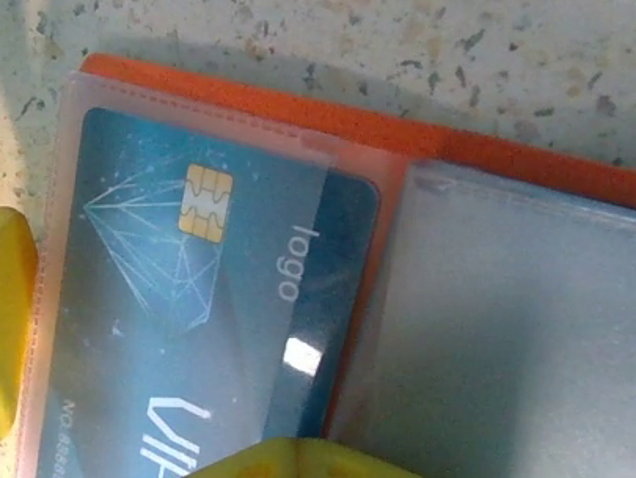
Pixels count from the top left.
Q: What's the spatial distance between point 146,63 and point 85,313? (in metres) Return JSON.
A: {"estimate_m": 0.05}
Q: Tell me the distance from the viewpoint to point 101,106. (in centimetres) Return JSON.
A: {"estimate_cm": 10}
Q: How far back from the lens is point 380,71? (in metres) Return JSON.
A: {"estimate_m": 0.09}
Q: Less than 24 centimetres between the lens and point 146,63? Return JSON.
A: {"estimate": true}
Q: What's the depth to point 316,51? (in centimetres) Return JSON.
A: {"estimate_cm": 10}
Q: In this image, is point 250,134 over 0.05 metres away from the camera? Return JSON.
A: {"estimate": true}
